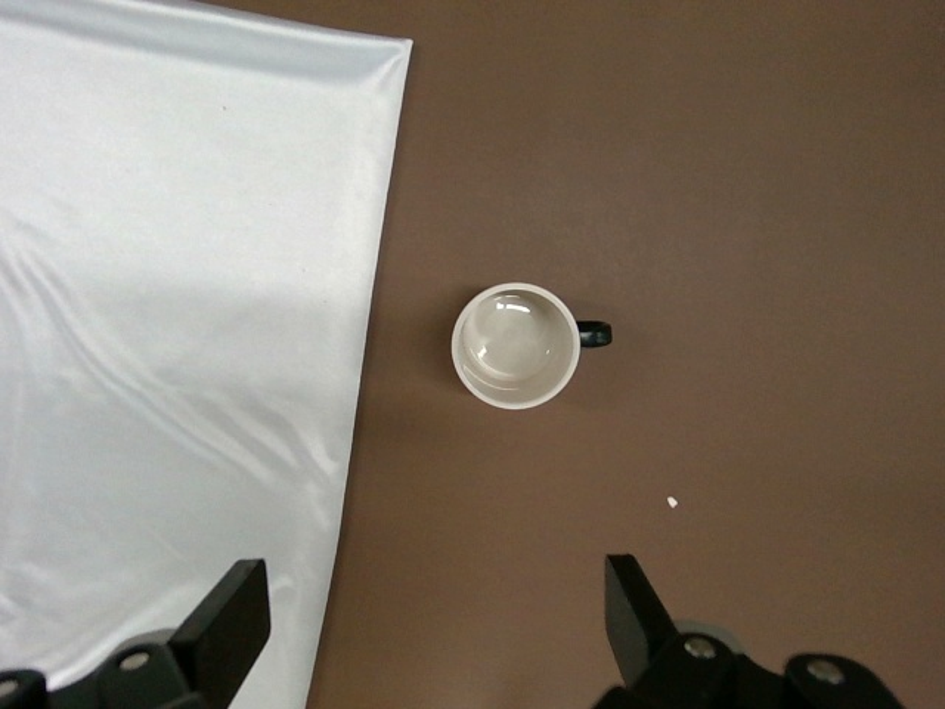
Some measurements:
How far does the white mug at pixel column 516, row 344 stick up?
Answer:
About 2.9 in.
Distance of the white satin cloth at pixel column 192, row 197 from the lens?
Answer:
About 19.3 in.
